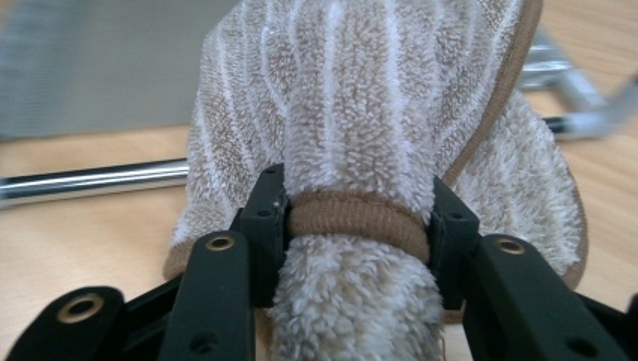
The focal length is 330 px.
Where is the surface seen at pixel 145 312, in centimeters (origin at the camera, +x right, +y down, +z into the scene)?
(-3.3, 2.5, 6.3)

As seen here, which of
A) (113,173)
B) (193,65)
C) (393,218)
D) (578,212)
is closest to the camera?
(393,218)

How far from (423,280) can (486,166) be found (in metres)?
0.06

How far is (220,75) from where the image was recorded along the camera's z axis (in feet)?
0.39

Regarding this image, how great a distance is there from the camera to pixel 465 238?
0.242 ft

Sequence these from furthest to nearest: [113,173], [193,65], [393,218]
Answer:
[193,65], [113,173], [393,218]

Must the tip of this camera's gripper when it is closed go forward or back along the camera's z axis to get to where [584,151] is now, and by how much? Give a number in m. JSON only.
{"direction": "forward", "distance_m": 0.030}

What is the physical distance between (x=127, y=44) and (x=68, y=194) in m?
0.09

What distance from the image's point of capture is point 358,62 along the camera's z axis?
0.302 ft

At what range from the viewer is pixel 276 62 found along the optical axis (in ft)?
0.35

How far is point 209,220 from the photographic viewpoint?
9.4 cm

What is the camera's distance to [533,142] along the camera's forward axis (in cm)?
10.8

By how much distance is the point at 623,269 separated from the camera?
116mm

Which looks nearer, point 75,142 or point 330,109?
point 330,109

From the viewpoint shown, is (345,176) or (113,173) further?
(113,173)

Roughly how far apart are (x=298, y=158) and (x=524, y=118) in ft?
0.27

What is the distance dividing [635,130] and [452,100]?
4.47 inches

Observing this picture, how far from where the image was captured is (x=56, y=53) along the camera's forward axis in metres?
0.16

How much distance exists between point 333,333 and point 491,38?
0.10 metres

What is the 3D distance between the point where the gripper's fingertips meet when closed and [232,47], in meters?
0.07

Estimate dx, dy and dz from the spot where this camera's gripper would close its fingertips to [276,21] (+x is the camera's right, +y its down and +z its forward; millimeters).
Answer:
(-24, -63, 3)

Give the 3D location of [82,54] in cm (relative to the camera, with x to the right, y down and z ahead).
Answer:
(-11.5, -6.1, 15.7)

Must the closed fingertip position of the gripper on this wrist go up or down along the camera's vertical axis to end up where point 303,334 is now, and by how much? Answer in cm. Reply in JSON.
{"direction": "down", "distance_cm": 2.5}

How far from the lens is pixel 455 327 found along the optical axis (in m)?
0.09

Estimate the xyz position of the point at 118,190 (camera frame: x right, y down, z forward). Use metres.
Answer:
(-0.074, 0.004, 0.120)

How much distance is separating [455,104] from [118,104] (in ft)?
0.45
